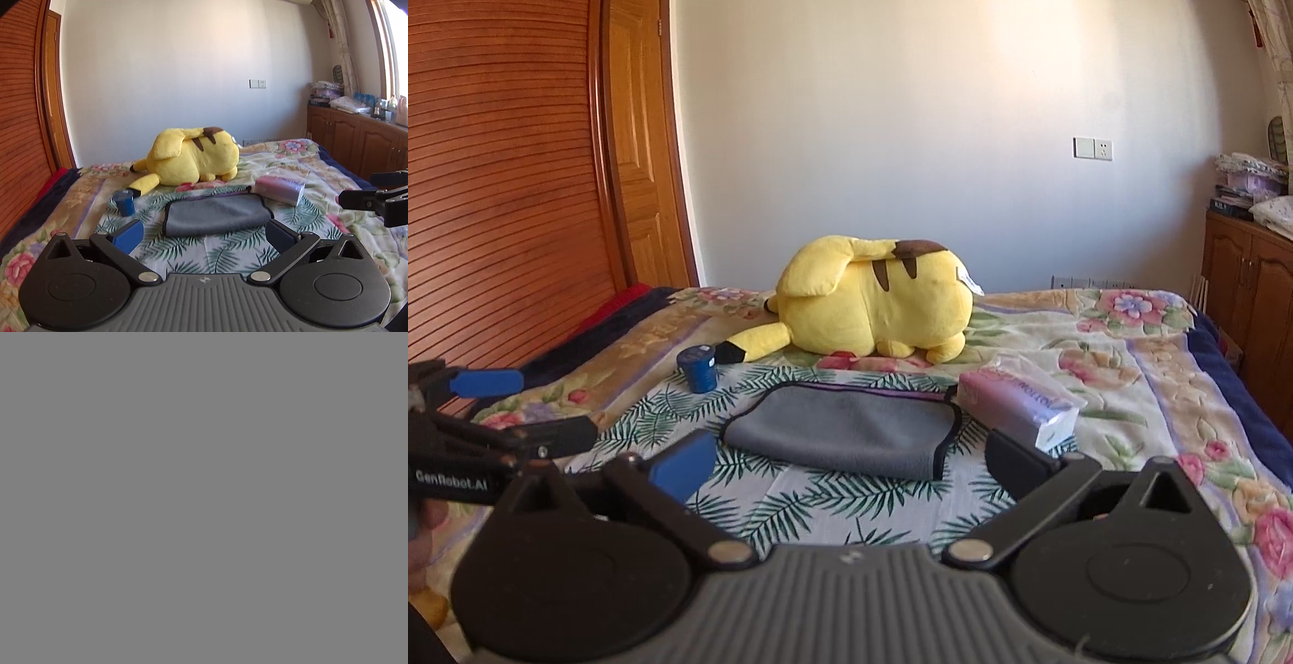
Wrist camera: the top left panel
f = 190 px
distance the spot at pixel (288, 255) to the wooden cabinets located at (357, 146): 156.9 cm
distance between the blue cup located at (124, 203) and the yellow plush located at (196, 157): 33.8 cm
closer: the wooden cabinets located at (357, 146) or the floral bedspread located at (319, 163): the floral bedspread
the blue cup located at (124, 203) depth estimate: 51.8 cm
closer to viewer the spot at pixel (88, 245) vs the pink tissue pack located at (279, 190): the spot at pixel (88, 245)
